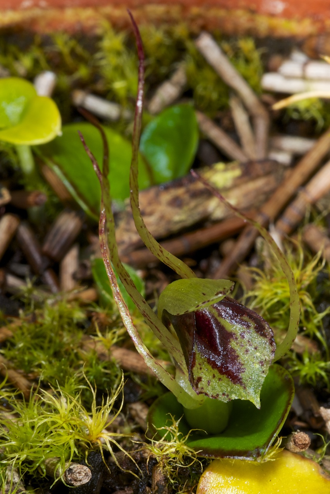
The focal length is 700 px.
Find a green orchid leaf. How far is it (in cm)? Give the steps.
Position in the image: (241, 421)
Edges: (152, 434), (289, 409)
Span in pixels = sqrt((289 - 152)^2 + (434 - 409)^2) = 139 px
True span ≈ 1.8 cm
Depth = focal length * true span / span in pixels = 700 * 1.8 / 139 = 9.1 cm
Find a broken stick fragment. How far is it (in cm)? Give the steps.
Position in the image: (239, 87)
Edges: (203, 33), (266, 155)
Span in pixels = sqrt((266 - 203)^2 + (155 - 33)^2) = 137 px
True span ≈ 2.6 cm
Depth = focal length * true span / span in pixels = 700 * 2.6 / 137 = 13.3 cm
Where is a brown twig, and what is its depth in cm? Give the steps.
Position in the image: (197, 200)
Edges: (116, 231), (282, 169)
Span in pixels = sqrt((282 - 116)^2 + (231 - 169)^2) = 177 px
True span ≈ 3.1 cm
Depth = focal length * true span / span in pixels = 700 * 3.1 / 177 = 12.3 cm
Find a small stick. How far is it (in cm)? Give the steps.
Position in the image: (188, 241)
Edges: (123, 261), (252, 215)
Span in pixels = sqrt((252 - 123)^2 + (261 - 215)^2) = 137 px
True span ≈ 2.4 cm
Depth = focal length * true span / span in pixels = 700 * 2.4 / 137 = 12.3 cm
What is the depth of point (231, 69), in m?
0.13
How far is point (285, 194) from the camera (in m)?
0.12
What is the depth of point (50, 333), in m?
0.10
